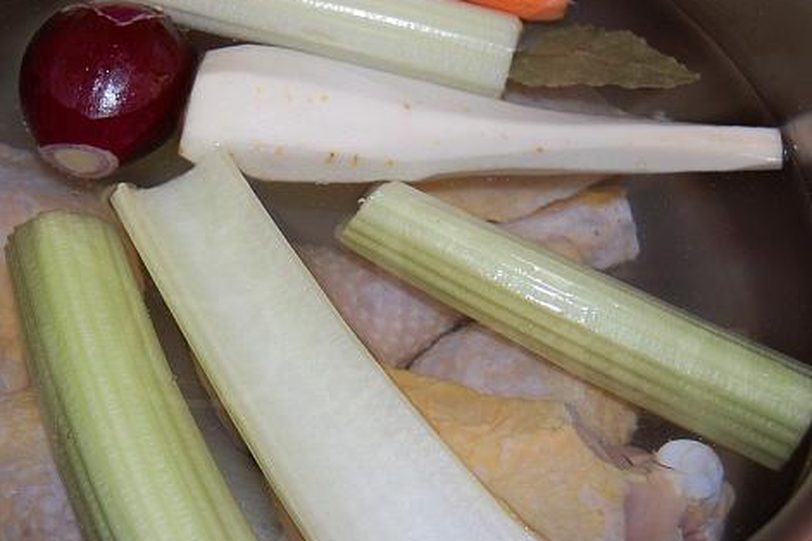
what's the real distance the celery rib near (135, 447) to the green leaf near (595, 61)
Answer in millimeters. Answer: Approx. 207 millimeters
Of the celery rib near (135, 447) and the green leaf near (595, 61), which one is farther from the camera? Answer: The green leaf
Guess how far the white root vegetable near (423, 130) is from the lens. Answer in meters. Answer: Approx. 0.53 meters
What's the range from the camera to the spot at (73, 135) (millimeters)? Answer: Approx. 523 millimeters
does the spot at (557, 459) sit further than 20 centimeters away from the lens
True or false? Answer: True
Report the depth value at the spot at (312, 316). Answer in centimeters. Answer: Approx. 49 centimeters
